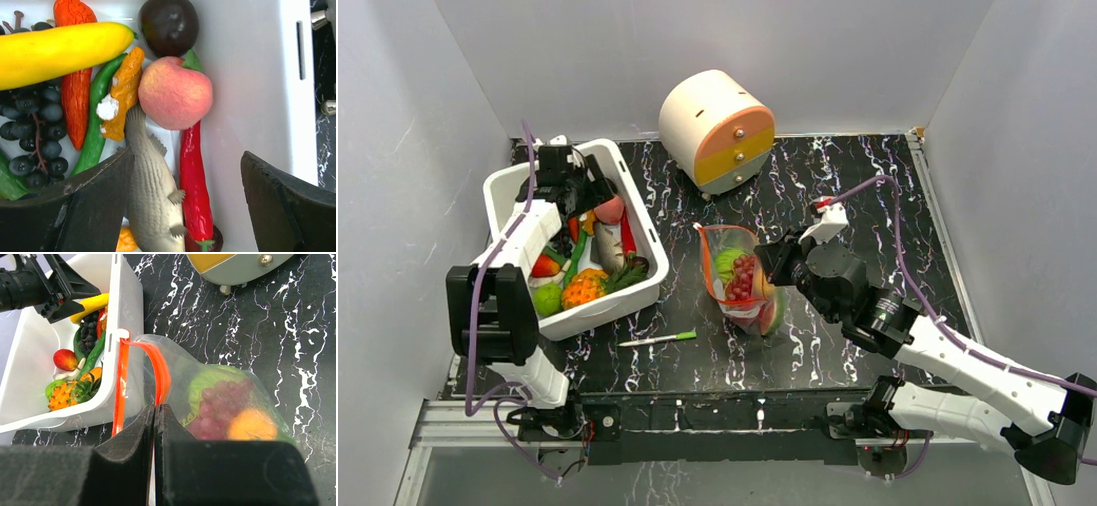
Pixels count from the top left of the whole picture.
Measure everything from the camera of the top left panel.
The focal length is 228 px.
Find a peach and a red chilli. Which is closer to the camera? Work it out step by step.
Peach: at (173, 92), depth ~ 19.6 cm
Red chilli: at (194, 178), depth ~ 25.5 cm
Depths: 19.6 < 25.5
Answer: peach
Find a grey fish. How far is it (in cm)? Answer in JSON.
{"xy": [152, 205], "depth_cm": 23.6}
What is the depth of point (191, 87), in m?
0.20
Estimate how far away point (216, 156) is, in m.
0.25
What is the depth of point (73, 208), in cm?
7.6
